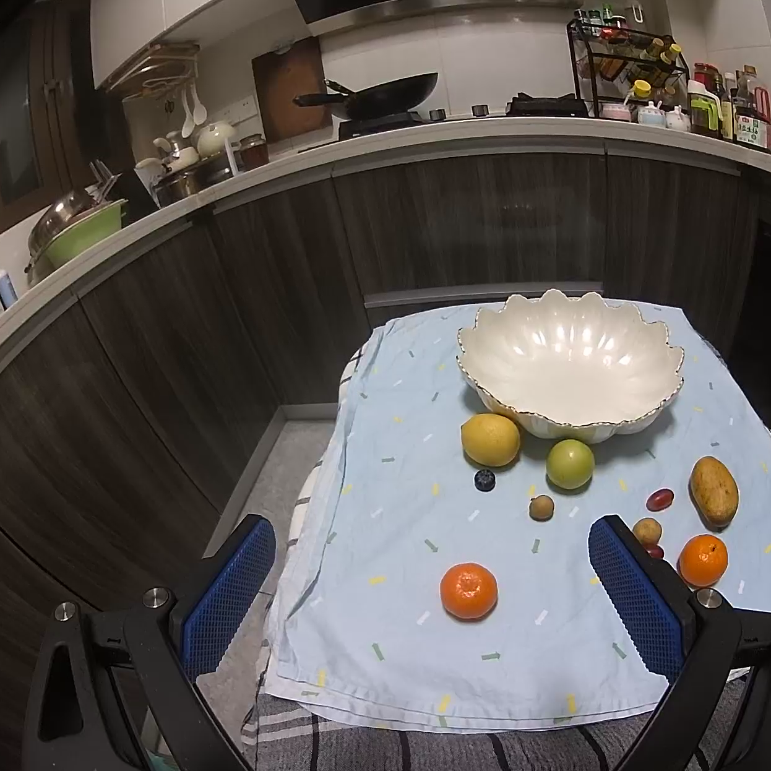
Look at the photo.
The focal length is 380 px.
(1) Which of the lemon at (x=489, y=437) or the tangerine at (x=468, y=588) leaves more empty space between itself and the bottom of the image? Format: JSON
Solution: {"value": "the lemon"}
(2) Suppose the white scalloped bowl at (x=582, y=370) gets bumped rightward in the photo. Does that move it toward the centre? Format: JSON
Solution: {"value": "no"}
